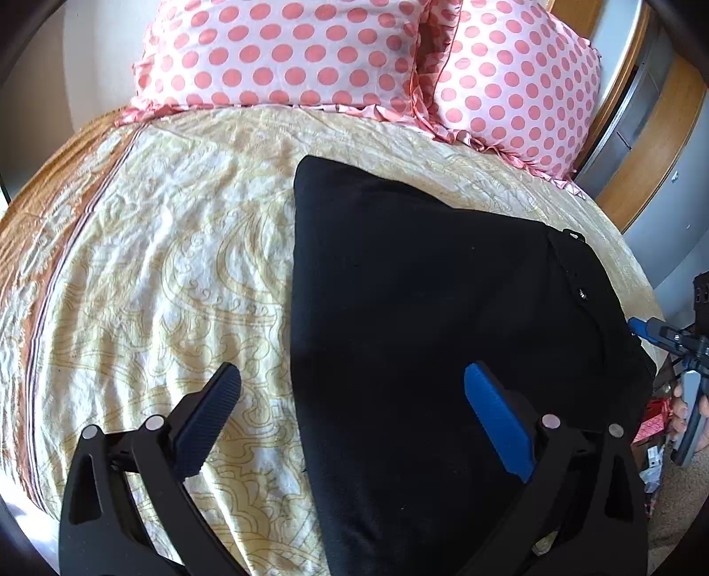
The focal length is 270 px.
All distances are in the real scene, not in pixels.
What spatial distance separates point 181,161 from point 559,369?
1.183 ft

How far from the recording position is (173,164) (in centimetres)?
20.1

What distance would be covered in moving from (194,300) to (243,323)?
0.112 ft

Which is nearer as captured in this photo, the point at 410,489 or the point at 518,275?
the point at 410,489

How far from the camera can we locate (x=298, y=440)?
0.362 feet

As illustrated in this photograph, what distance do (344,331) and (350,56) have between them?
0.370 meters

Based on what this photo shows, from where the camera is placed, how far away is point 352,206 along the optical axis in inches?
6.08

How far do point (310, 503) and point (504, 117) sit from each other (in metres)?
0.535

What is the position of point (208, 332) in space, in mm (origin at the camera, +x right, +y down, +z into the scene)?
(-77, 23, 128)

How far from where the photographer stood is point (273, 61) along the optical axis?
25.6cm

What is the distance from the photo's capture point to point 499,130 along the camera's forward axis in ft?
1.181

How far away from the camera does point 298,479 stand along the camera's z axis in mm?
99

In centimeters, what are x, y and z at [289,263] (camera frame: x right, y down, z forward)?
(-4.0, -1.6, 16.4)

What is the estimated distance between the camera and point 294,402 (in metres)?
0.116

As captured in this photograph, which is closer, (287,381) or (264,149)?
(287,381)

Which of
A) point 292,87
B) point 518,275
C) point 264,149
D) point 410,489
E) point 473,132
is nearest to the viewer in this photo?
point 410,489

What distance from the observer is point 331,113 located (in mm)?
324

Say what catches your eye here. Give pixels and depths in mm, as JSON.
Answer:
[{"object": "bedspread", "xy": [177, 247], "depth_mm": 153}, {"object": "pants", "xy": [425, 319], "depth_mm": 137}]
